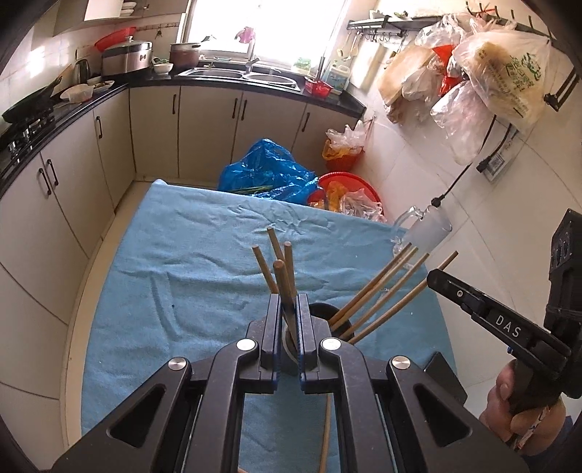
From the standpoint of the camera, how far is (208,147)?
126.5 centimetres

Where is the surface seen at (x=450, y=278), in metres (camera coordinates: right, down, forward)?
(0.136, 0.030, 0.151)

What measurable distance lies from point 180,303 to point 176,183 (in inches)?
54.42

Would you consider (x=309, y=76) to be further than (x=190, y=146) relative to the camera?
Yes

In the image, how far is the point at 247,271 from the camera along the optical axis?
1.227 ft

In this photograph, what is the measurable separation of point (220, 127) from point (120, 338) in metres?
1.256

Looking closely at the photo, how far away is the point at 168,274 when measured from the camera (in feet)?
1.054

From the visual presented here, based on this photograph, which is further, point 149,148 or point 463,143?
point 149,148

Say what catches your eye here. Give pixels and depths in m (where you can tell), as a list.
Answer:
- wooden chopstick (280,276): 0.128 m
- dark round holder (322,312)

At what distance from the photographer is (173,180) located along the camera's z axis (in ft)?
4.639

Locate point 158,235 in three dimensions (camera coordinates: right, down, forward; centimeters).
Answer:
(-23.9, -1.3, 36.0)

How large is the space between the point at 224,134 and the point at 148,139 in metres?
0.530

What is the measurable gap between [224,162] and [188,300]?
1.254 m

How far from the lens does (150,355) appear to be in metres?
0.237

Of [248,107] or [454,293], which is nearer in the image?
[454,293]

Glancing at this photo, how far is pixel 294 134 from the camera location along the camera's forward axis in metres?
1.250

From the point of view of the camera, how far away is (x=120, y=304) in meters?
0.262

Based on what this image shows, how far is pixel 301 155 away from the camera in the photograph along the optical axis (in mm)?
1371
